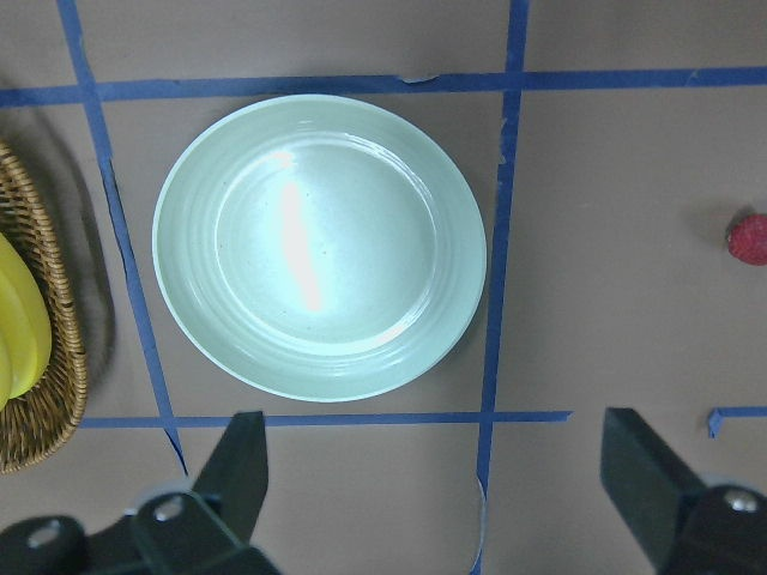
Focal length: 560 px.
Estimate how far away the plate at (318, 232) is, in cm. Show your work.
Physical size ≈ 19.3 cm
Edges: (152, 247), (484, 247)
Apparent size = 484 - 152 = 332 px
Depth = focal length * physical size / apparent size = 560 * 19.3 / 332 = 32.6 cm
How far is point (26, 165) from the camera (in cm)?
32.9
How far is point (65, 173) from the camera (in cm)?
33.1
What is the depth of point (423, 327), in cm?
36.3
